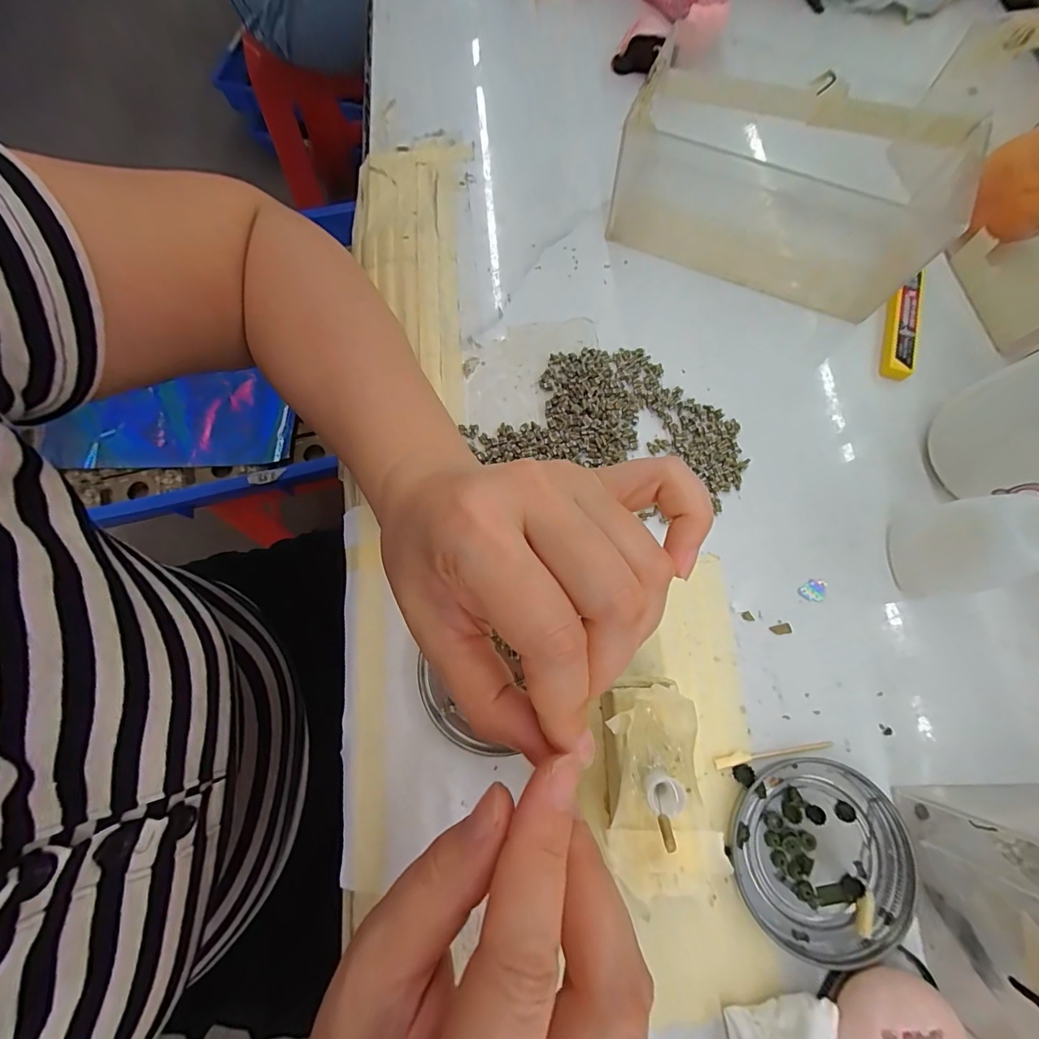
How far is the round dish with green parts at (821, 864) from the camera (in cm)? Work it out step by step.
Edges: (822, 757), (822, 967)
Real size ≈ 9.6 cm
Size in pixels = 967 − 757 = 210 px
Focal length ≈ 460 px
Distance = focal length × real size ÷ size in pixels = 460 × 9.6 ÷ 210 = 21.0 cm
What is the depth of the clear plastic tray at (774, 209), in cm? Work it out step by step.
Edges: (619, 149), (965, 231)
Real size ≈ 21.8 cm
Size in pixels = √((965 − 619)² + (231 − 149)²) = 356 px
Distance = focal length × real size ÷ size in pixels = 460 × 21.8 ÷ 356 = 28.2 cm
